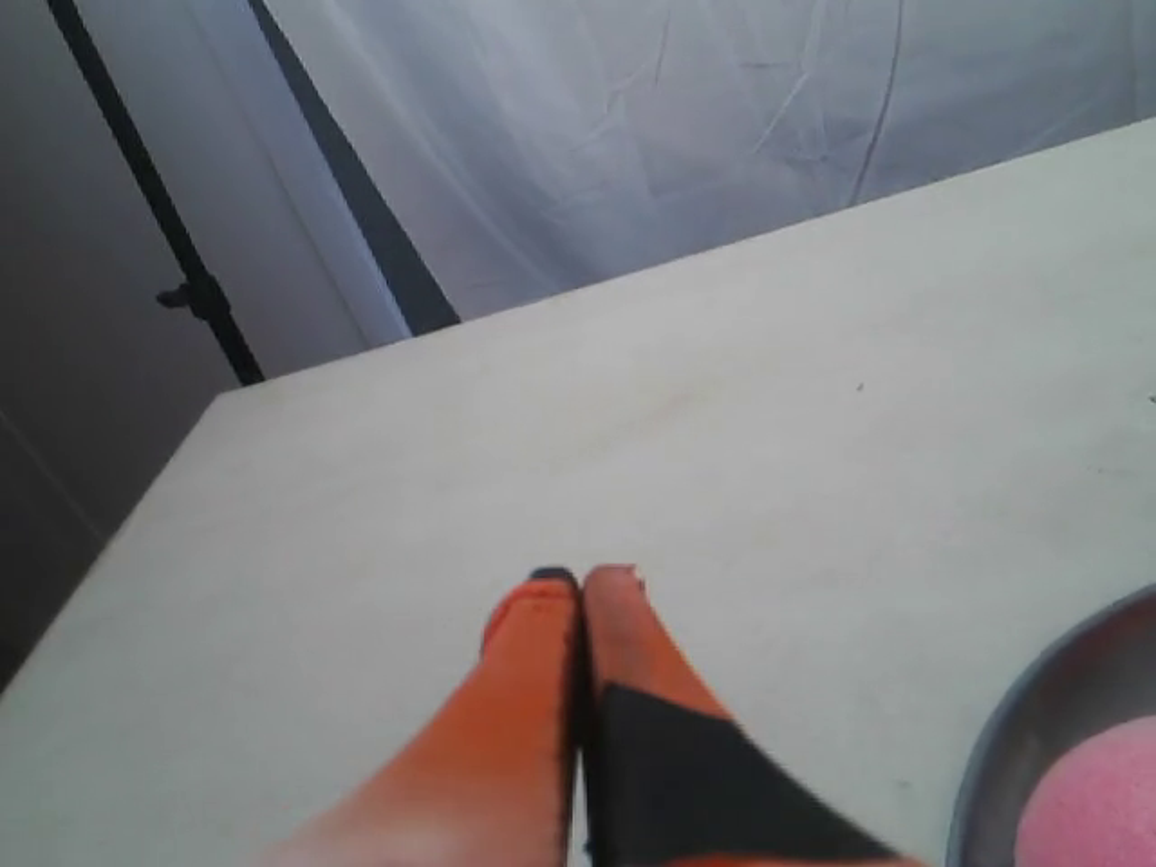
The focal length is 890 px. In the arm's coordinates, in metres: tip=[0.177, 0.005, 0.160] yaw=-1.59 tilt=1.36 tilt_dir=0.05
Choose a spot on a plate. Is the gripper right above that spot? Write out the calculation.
Plate: pixel (1006, 761)
Spot straight below the gripper: below the picture
Offset right in the picture ≈ 0.076 m
Offset up in the picture ≈ 0.076 m
Picture right, in the arm's axes = (cos(yaw), sin(yaw)) = (cos(-1.59), sin(-1.59)) = (-0.019, -1.000)
Picture up, in the arm's axes = (-sin(yaw), cos(yaw)) = (1.000, -0.019)
Move = offset right · picture right + offset up · picture up = 0.076 · (-0.019, -1.000) + 0.076 · (1.000, -0.019) = (0.075, -0.077) m
Goal = tip + move = (0.177, 0.005) + (0.075, -0.077) = (0.252, -0.072) m
Length of the move = √(0.075² + (-0.077)²) = 0.107 m
Lined up (within 0.02 m)? 0.107 ≥ 0.02, so no
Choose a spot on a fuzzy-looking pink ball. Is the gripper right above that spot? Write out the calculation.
Fuzzy-looking pink ball: pixel (1106, 819)
Spot straight below the gripper: below the picture
Offset right in the picture ≈ 0.087 m
Offset up in the picture ≈ 0.042 m
Picture right, in the arm's axes = (cos(yaw), sin(yaw)) = (cos(-1.59), sin(-1.59)) = (-0.019, -1.000)
Picture up, in the arm's axes = (-sin(yaw), cos(yaw)) = (1.000, -0.019)
Move = offset right · picture right + offset up · picture up = 0.087 · (-0.019, -1.000) + 0.042 · (1.000, -0.019) = (0.040, -0.088) m
Goal = tip + move = (0.177, 0.005) + (0.040, -0.088) = (0.217, -0.083) m
Length of the move = √(0.040² + (-0.088)²) = 0.097 m
Lined up (within 0.02 m)? 0.097 ≥ 0.02, so no
